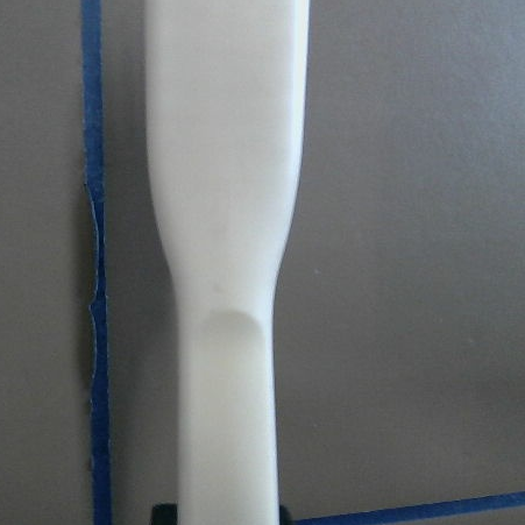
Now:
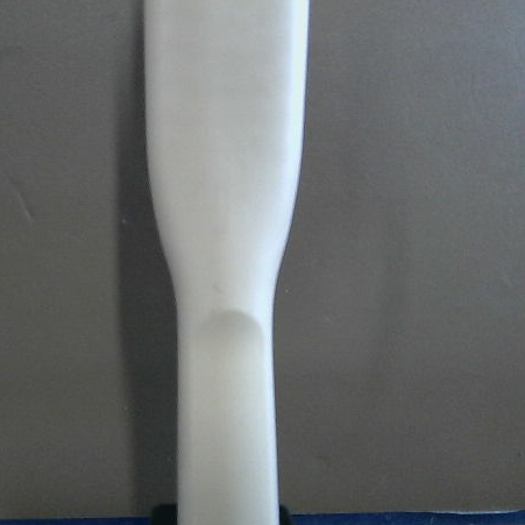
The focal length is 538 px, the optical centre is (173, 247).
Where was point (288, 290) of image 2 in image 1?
[441, 320]
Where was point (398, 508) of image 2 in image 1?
[522, 490]
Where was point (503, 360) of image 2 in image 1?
out of view
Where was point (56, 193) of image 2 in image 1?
hidden
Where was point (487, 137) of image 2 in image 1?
out of view
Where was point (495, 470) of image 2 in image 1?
out of view
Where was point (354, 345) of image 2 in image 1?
[490, 361]
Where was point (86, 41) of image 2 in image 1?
hidden
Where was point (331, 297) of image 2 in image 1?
[473, 324]
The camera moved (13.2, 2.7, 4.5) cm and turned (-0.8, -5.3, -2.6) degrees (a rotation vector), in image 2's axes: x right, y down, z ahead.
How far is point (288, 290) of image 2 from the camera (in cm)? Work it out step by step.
In image 1: (441, 320)
Lens distortion: small
Without the rotation = (441, 320) rotated by (0.8, 5.3, 2.6) degrees = (502, 330)
Disparity in x = 502 - 288 = 214 px
Pixels from centre = 502 - 173 = 329 px
Depth = (focal length * move right - pixels from centre * move ahead) / disparity = (538 * 13.2 - 329 * 4.5) / 214 = (7101.6 - 1480.5) / 214 = 5621.1 / 214 = 26.3 cm
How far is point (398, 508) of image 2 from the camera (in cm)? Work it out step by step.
In image 1: (522, 490)
Lens distortion: small
Without the rotation = (522, 490) rotated by (0.8, 5.3, 2.6) degrees = (582, 515)
Disparity in x = 582 - 398 = 184 px
Pixels from centre = 582 - 173 = 409 px
Depth = (focal length * move right - pixels from centre * move ahead) / disparity = (538 * 13.2 - 409 * 4.5) / 184 = (7101.6 - 1840.5) / 184 = 5261.1 / 184 = 28.6 cm
